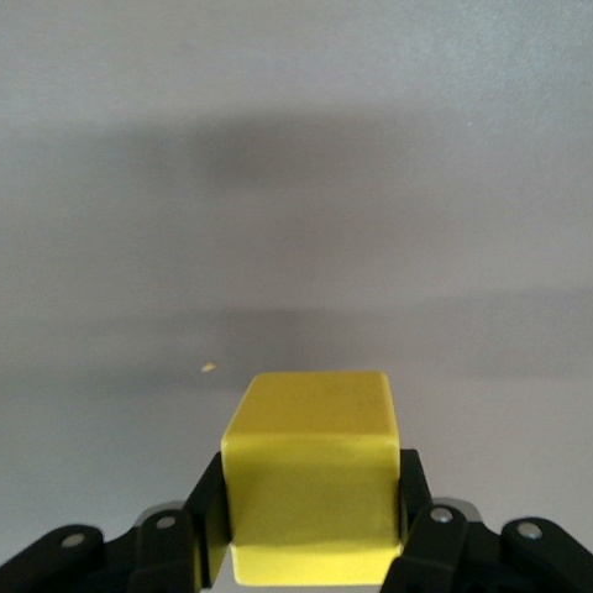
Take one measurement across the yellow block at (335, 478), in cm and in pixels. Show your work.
Actual size ≈ 4.9 cm
Edges: (225, 480), (400, 477)
Size in pixels = √((400 - 225)² + (480 - 477)²) = 175 px
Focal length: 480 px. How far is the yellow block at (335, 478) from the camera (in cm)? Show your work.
Distance from the camera = focal length × actual size / size in pixels = 480 × 4.9 / 175 = 13.4 cm
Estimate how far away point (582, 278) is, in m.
0.253
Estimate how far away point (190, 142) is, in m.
0.238
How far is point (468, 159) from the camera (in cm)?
23.3
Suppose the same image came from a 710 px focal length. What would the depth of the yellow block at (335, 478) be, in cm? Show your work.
Distance from the camera = focal length × actual size / size in pixels = 710 × 4.9 / 175 = 19.9 cm
